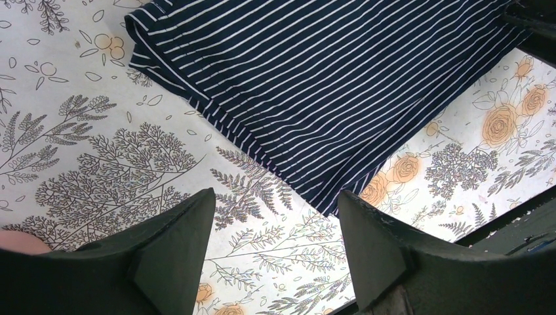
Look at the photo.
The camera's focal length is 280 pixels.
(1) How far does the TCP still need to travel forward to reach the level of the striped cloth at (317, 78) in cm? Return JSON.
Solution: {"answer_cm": 9.4}
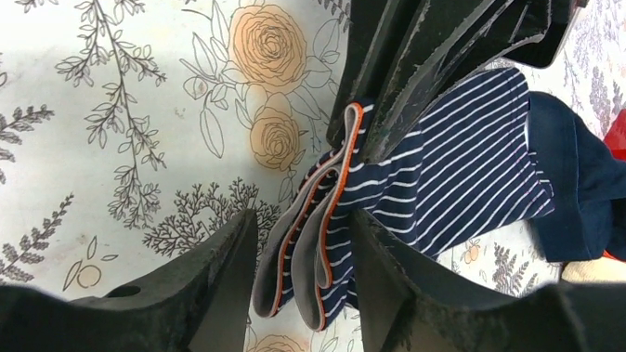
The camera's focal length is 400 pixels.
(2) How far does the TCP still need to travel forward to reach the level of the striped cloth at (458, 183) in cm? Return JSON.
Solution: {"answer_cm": 5.6}
